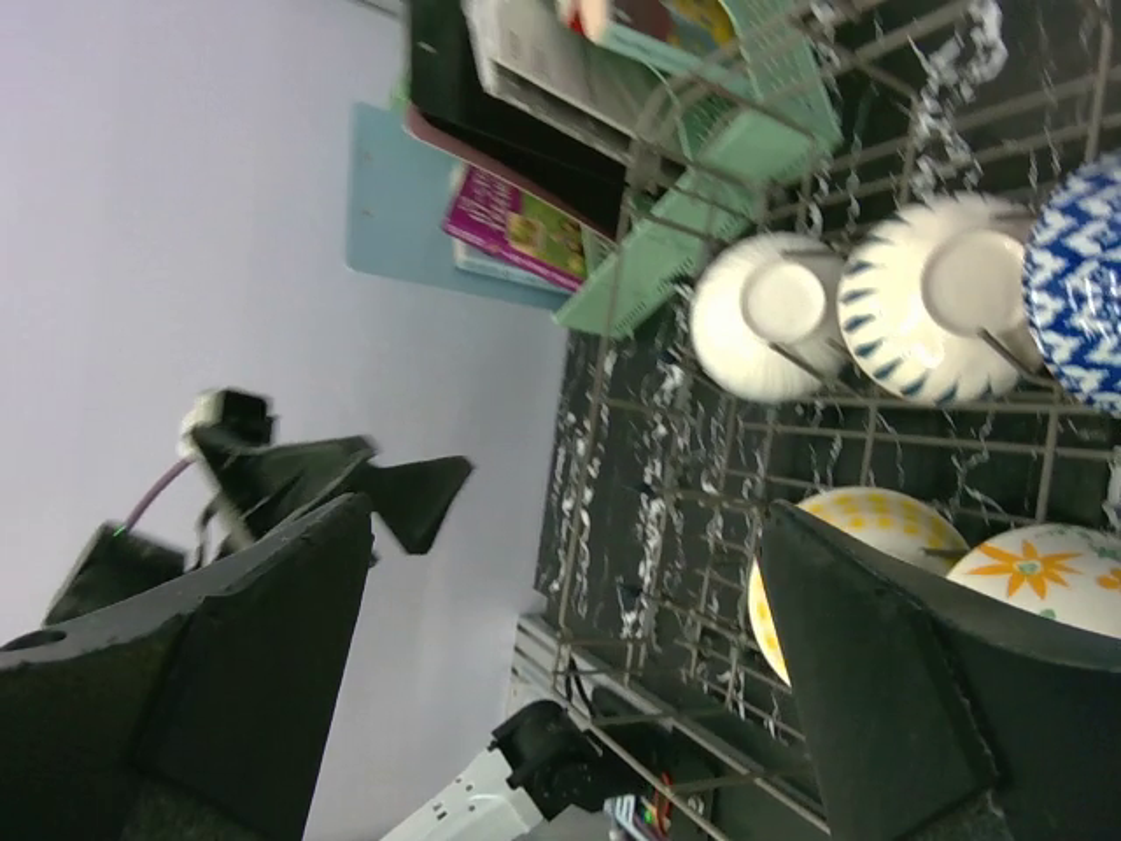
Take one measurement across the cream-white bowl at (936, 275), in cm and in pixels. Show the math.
Real size ≈ 10.0 cm
Edge pixels: (929, 204), (944, 401)
Size in the image = sqrt((944 - 929)^2 + (401 - 204)^2) = 198 px
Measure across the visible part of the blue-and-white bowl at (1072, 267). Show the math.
Real size ≈ 9.1 cm
Edge pixels: (1072, 176), (1072, 395)
Size in the image = 395 - 176 = 219 px
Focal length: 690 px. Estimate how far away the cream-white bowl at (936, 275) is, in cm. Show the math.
Distance = focal length * real size / size in the image = 690 * 10.0 / 198 = 34.8 cm
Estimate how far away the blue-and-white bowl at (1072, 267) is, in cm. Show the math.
Distance = focal length * real size / size in the image = 690 * 9.1 / 219 = 28.7 cm
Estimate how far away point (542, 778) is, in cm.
56.5
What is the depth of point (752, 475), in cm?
58.3
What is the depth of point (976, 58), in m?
0.45
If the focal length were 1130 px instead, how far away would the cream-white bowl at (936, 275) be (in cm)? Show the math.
Distance = focal length * real size / size in the image = 1130 * 10.0 / 198 = 57.1 cm
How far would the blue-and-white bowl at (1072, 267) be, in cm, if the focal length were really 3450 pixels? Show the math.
Distance = focal length * real size / size in the image = 3450 * 9.1 / 219 = 143.4 cm
